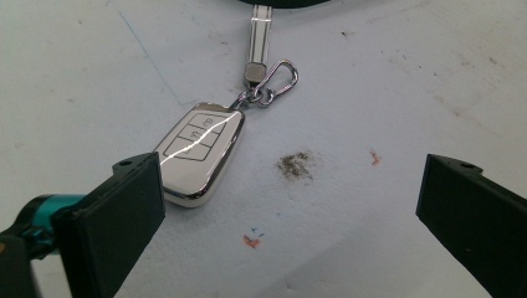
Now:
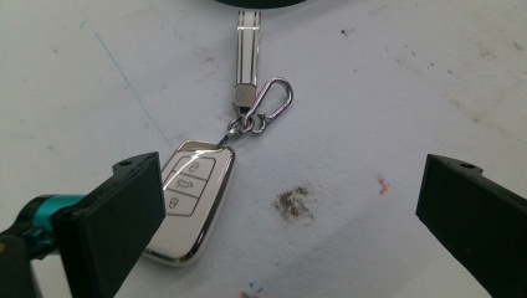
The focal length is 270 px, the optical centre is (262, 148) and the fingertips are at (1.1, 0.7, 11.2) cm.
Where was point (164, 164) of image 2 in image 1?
[179, 120]
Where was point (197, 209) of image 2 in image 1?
[209, 156]
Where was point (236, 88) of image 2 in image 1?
[248, 66]
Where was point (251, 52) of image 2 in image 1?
[263, 39]
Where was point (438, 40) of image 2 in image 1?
[425, 49]
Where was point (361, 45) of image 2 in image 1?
[359, 45]
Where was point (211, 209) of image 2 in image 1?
[222, 159]
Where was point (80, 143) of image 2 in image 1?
[99, 99]
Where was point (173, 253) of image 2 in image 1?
[183, 190]
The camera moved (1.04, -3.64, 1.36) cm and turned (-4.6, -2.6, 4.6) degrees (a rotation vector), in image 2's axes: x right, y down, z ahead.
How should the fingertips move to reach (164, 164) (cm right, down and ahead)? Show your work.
Same point in image 1: (179, 120)
Lens distortion: small
With the camera's turn undone = (179, 120) rotated by (4.6, 2.6, -4.6) degrees = (189, 105)
Disparity in y = 105 - 164 = -59 px
Pixels from centre = 105 - 148 = -43 px
Depth = (focal length * move down - pixels from centre * move ahead) / disparity = (270 * (-3.64) - (-43) * 1.36) / (-59) = (-982.8 - (-58.48)) / (-59) = -924.32 / (-59) = 15.7 cm
Right of the camera = (x - centre x) * depth / focal length = (164 - 262) * 15.7 / 270 = -5.7 cm
Down from the camera = (y - centre y) * depth / focal length = (164 - 148) * 15.7 / 270 = 0.9 cm
Offset = (right, down, depth) - fingertips = (-5.7, 0.9, 15.7) - (1.1, 0.7, 11.2) = (-6.8, 0.2, 4.5) cm
If I closed now, would that point be between the fingertips? no
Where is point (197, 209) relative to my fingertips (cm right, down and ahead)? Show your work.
Same point in image 1: (209, 156)
Lens distortion: small
With the camera's turn undone = (209, 156) rotated by (4.6, 2.6, -4.6) degrees = (222, 138)
Disparity in y = 138 - 209 = -71 px
Pixels from centre = 138 - 148 = -10 px
Depth = (focal length * move down - pixels from centre * move ahead) / disparity = (270 * (-3.64) - (-10) * 1.36) / (-71) = (-982.8 - (-13.6)) / (-71) = -969.2 / (-71) = 13.7 cm
Right of the camera = (x - centre x) * depth / focal length = (197 - 262) * 13.7 / 270 = -3.3 cm
Down from the camera = (y - centre y) * depth / focal length = (209 - 148) * 13.7 / 270 = 3.1 cm
Offset = (right, down, depth) - fingertips = (-3.3, 3.1, 13.7) - (1.1, 0.7, 11.2) = (-4.4, 2.4, 2.5) cm
If I closed now, would that point be between the fingertips? no
